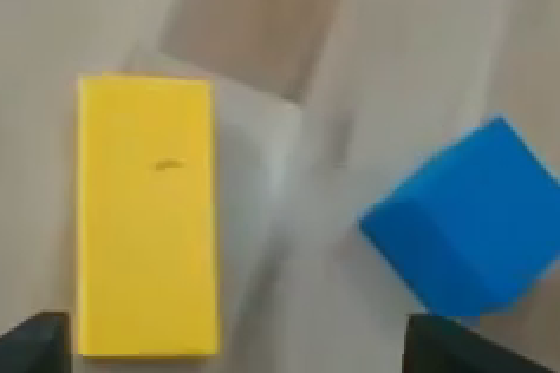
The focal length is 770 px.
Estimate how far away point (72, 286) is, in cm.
17.1
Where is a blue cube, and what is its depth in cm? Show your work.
Position in the image: (478, 213)
Edge pixels: (407, 285), (546, 167)
Apparent size = √((546 - 407)² + (285 - 167)²) = 182 px
Physical size ≈ 3.9 cm
Depth = focal length · physical size / apparent size = 770 · 3.9 / 182 = 16.5 cm
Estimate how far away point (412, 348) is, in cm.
10.6
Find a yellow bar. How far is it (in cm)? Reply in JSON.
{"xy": [147, 218], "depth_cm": 16.2}
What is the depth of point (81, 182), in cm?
16.2
